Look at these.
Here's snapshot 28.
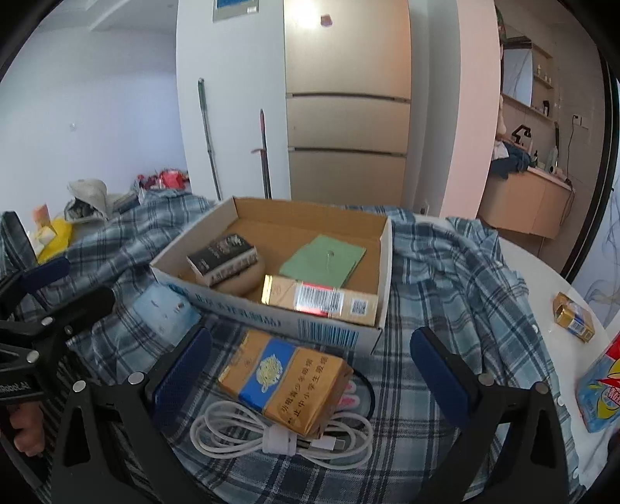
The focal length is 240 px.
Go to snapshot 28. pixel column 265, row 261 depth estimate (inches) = 11.4
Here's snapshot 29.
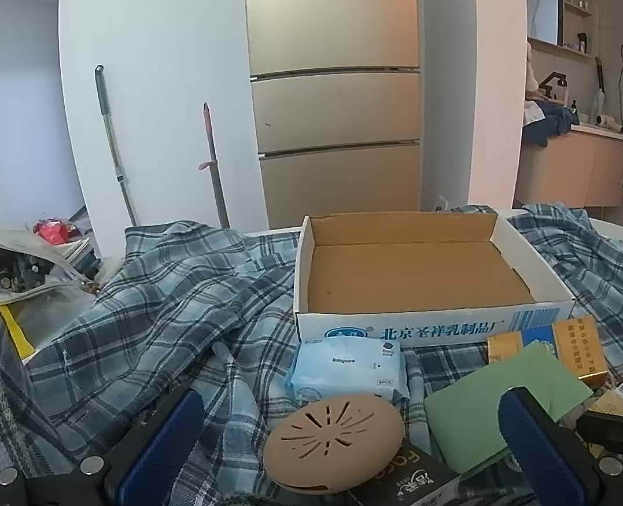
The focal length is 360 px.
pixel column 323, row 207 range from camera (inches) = 46.1
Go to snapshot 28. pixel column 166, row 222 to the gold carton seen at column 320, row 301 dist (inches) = 12.6
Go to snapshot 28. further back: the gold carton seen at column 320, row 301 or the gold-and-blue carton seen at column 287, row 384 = gold carton
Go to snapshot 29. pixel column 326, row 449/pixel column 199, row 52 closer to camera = pixel column 326, row 449
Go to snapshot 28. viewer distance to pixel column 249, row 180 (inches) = 63.3
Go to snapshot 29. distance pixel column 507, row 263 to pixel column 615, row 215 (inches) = 75.7
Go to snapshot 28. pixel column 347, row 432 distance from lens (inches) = 5.2
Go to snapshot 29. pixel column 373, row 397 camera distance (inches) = 7.7
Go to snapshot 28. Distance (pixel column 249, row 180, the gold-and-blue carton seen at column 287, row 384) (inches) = 65.5
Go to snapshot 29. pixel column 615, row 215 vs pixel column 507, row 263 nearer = pixel column 507, row 263
